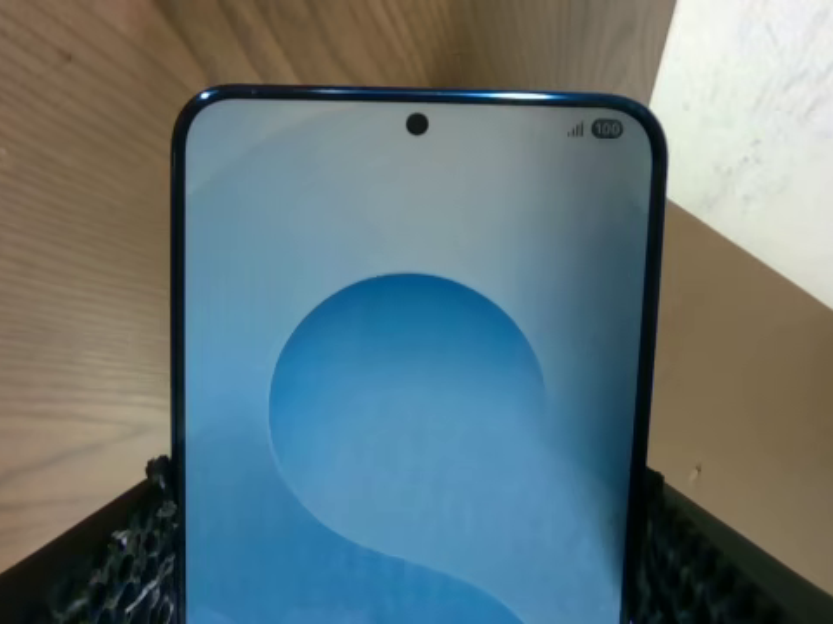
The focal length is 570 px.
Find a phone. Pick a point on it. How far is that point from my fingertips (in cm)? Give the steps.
Where the fingertips would meet: pixel (402, 511), depth: about 9.5 cm
Phone: pixel (417, 227), depth: about 8.9 cm
Ahead = object depth - fingertip depth = 8.9 - 9.5 = -0.6 cm
Right of the fingertips: about 0.2 cm
Down from the fingertips: about -4.7 cm
Total distance = sqrt(ahead^2 + right^2 + down^2) = sqrt((-0.6)^2 + 0.2^2 + (-4.7)^2) = 4.7 cm
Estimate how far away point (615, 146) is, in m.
0.089
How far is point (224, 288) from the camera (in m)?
0.089
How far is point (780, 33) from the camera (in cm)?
48.4
